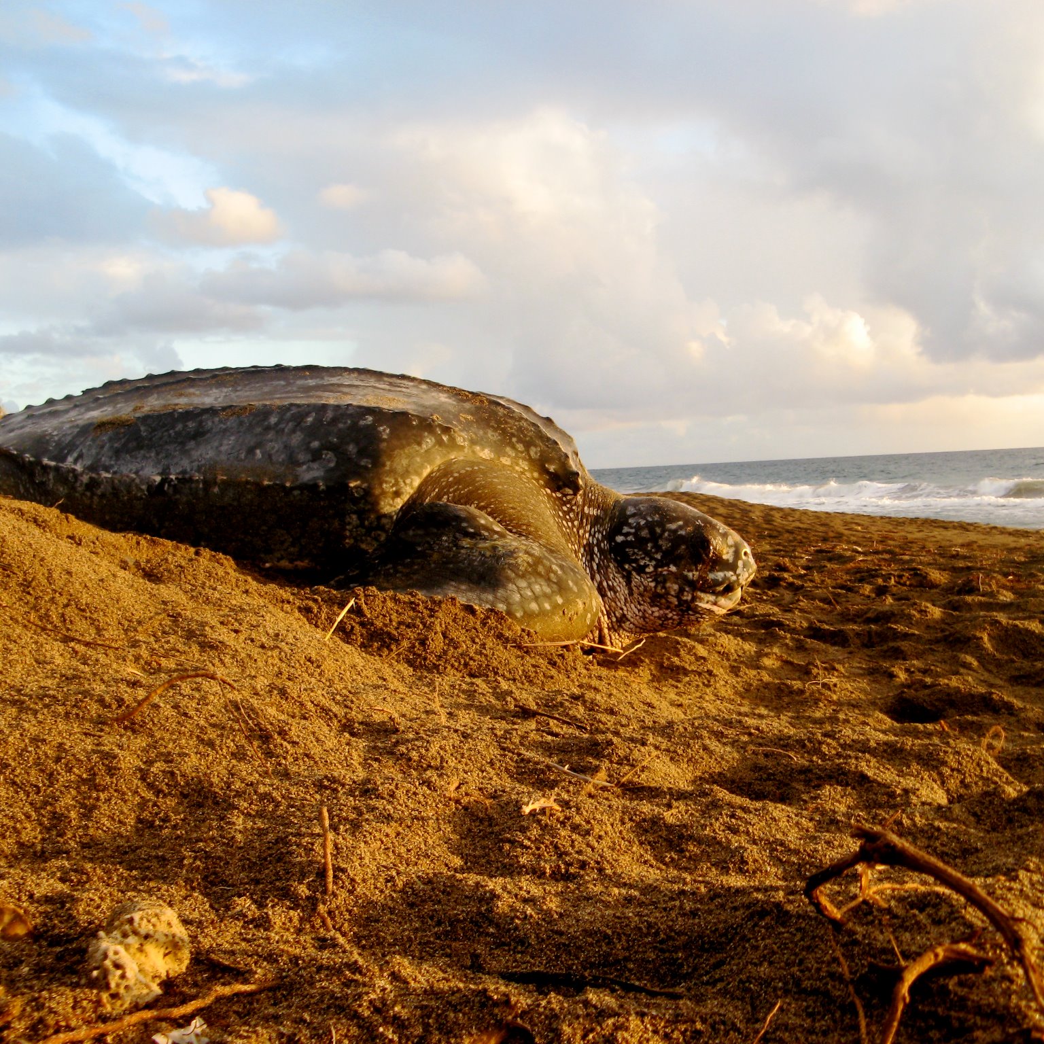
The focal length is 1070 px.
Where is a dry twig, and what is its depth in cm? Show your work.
Pixel: (164, 689)
Edges: (113, 718), (219, 675)
Size in pixels = √((219 − 113)² + (718 − 675)²) = 114 px
True size ≈ 12.0 cm
Distance = focal length × true size / size in pixels = 1070 × 12.0 / 114 = 112.6 cm
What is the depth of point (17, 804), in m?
0.99
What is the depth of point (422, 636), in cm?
161.7
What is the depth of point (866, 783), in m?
1.25
